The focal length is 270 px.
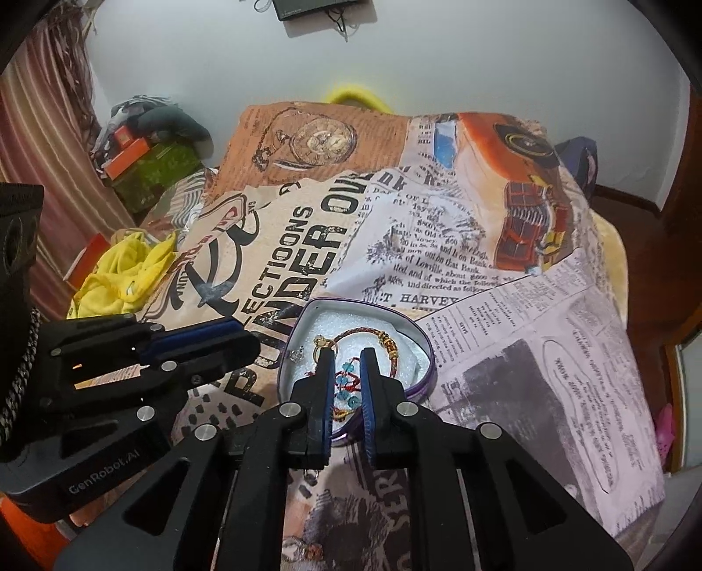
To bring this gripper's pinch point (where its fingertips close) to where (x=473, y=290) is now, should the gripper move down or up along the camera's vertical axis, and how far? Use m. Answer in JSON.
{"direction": "up", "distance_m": 0.036}

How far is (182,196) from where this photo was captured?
88.4 cm

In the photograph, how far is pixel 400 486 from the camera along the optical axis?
0.127 meters

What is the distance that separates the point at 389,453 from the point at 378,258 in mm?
185

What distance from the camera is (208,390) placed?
198 millimetres

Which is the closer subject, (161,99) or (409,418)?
(409,418)

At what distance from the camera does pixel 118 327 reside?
0.357 ft

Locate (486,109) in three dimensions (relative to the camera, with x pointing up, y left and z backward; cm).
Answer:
(84.3, -67.4, -92.1)

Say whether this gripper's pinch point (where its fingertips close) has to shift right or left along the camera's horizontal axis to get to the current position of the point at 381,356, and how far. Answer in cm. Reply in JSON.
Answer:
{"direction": "right", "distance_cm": 2.3}

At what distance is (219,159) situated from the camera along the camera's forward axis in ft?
4.847

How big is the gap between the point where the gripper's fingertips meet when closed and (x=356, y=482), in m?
0.081

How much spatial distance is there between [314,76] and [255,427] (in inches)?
55.17

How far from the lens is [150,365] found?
0.306 ft

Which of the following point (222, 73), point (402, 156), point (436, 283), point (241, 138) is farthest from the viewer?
point (222, 73)

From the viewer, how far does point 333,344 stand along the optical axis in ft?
0.603

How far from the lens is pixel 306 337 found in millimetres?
191

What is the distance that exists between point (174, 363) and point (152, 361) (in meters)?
0.023

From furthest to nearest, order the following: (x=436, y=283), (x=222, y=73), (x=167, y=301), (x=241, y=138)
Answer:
(x=222, y=73) > (x=241, y=138) > (x=167, y=301) > (x=436, y=283)

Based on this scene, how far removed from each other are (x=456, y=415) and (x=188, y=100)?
6.019ft

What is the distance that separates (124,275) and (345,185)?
0.537 m

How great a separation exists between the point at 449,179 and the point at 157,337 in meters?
0.436

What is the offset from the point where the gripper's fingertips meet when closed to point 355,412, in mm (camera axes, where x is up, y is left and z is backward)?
(-34, -6, -16)

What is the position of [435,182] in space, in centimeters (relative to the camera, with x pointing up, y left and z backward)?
(16.4, -14.3, -37.4)

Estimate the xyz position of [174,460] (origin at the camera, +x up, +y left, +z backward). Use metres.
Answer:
(-0.045, 0.045, -0.052)

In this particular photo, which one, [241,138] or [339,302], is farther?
[241,138]

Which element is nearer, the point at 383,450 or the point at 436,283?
the point at 383,450

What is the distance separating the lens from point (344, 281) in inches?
8.96
